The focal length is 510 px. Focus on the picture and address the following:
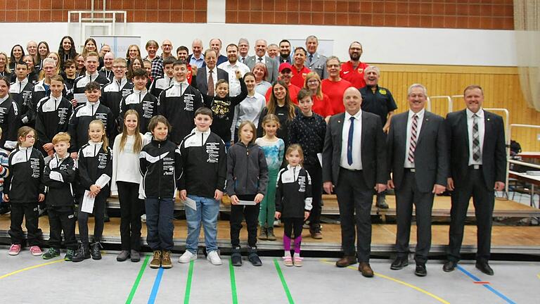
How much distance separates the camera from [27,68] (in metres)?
7.22

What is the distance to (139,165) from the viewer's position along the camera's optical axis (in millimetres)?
5223

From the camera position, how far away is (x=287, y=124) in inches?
227

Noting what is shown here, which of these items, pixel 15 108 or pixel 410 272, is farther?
pixel 15 108

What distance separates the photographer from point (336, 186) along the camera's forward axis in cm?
513

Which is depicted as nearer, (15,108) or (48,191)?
(48,191)

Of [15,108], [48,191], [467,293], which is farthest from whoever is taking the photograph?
[15,108]

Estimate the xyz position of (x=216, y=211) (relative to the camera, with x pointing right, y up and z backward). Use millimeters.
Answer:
(-544, -609, -5273)

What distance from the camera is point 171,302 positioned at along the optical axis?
415 cm

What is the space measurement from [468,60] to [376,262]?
8431mm

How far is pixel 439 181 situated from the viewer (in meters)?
4.91

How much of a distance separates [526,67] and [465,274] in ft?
29.3

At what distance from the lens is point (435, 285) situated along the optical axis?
472 cm

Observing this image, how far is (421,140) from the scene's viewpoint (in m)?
4.91

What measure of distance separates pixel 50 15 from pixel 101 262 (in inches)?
346

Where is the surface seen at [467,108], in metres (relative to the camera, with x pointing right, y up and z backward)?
(1.98, 0.44, -5.17)

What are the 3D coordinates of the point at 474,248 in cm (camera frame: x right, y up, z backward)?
(222, -104, -558)

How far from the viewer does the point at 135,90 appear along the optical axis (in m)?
6.11

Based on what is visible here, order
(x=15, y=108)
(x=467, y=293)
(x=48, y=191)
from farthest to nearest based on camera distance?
(x=15, y=108), (x=48, y=191), (x=467, y=293)

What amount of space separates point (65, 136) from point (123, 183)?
79cm

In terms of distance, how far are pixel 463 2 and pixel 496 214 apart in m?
7.51

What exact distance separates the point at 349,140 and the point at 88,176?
2.67 meters

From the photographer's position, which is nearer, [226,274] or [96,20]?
[226,274]
